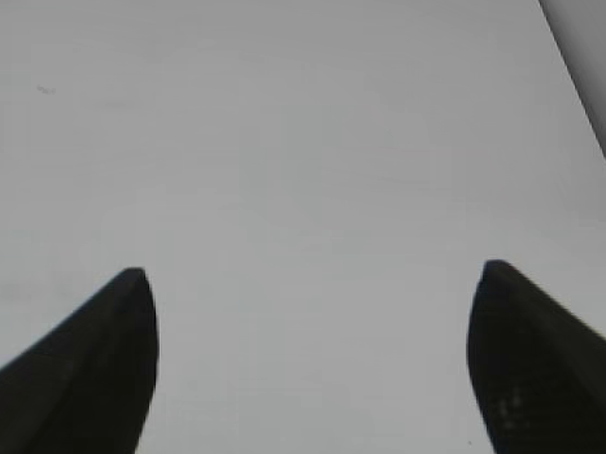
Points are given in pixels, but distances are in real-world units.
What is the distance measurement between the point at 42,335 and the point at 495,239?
276 millimetres

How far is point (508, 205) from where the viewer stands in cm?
43.2

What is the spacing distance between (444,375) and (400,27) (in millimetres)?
301

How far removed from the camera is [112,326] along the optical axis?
97 mm

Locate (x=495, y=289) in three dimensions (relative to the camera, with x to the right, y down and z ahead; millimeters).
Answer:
(33, 11, 109)

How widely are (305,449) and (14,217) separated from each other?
215mm

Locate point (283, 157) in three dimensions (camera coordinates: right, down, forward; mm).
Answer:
(-13, -48, 433)

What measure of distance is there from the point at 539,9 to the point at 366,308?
35.6 cm

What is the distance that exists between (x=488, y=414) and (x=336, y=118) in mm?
363

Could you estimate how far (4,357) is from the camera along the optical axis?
0.34 meters

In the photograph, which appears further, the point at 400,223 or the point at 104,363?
the point at 400,223

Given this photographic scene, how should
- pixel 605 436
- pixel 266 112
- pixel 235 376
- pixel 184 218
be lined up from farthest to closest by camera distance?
pixel 266 112 > pixel 184 218 > pixel 235 376 > pixel 605 436

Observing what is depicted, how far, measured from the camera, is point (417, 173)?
0.44 m

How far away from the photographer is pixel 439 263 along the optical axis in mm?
399

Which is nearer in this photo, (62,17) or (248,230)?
(248,230)

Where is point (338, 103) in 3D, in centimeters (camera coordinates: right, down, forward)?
(2.6, -9.2, 46.8)

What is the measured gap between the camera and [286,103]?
462 mm

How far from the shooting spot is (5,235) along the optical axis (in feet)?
1.24

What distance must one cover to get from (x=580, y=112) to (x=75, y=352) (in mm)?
488

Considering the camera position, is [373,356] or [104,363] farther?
[373,356]

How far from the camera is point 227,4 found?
1.697 feet

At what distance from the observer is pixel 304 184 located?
42.3 centimetres

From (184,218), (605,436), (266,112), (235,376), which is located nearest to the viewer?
(605,436)
